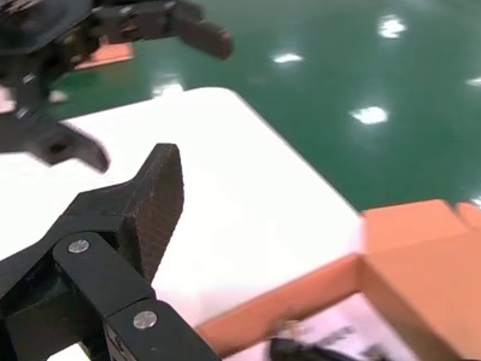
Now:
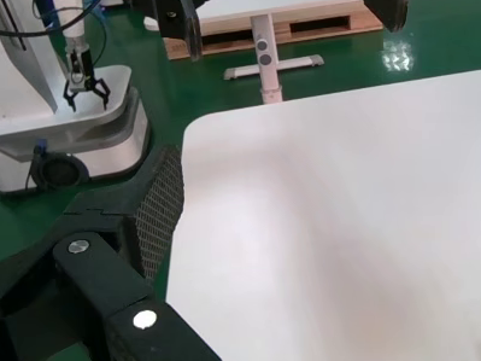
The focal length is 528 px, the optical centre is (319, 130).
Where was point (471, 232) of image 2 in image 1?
[176, 264]
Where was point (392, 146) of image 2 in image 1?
[95, 183]
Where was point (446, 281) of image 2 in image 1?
hidden
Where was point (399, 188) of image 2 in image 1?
hidden
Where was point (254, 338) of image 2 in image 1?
out of view
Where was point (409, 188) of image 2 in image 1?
hidden
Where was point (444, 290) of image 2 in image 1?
hidden
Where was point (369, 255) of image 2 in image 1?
hidden
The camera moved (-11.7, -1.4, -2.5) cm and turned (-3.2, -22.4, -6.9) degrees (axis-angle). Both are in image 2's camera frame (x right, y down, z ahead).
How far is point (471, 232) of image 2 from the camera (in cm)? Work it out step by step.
In image 1: (176, 264)
Lens distortion: small
Without the rotation = (176, 264) rotated by (3.2, 22.4, 6.9) degrees = (373, 224)
Disparity in x = 373 − 471 = -98 px
Pixels from centre = 373 − 319 = 54 px
Depth = (focal length × move right − pixels from centre × move ahead) / disparity = (528 × (-11.7) − 54 × (-2.5)) / (-98) = (-6177.6 − (-135)) / (-98) = -6042.6 / (-98) = 61.7 cm
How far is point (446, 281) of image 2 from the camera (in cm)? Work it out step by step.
In image 1: hidden, so can't triangulate
Estimated depth ≈ 55.1 cm
